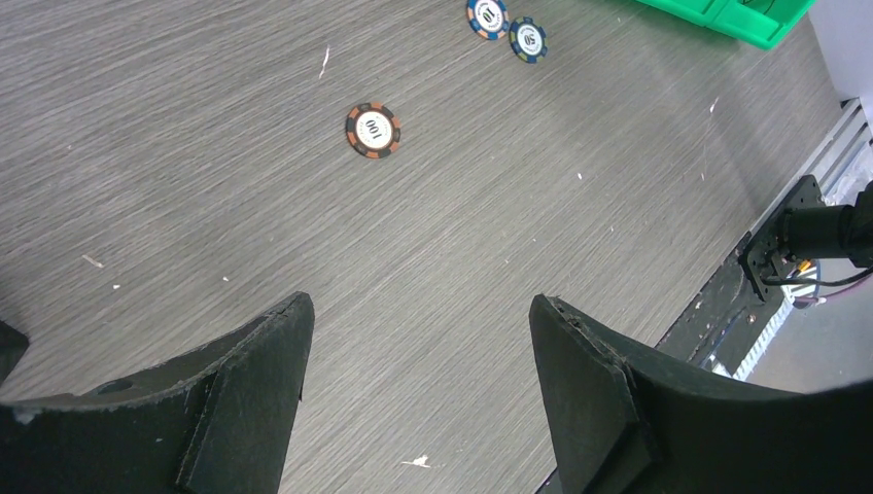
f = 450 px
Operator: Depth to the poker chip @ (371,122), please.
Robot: 317 mm.
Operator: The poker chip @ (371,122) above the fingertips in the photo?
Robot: Yes.
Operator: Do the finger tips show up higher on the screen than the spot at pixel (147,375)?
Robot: Yes.
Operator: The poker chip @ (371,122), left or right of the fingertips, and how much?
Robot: Left by 43 mm.
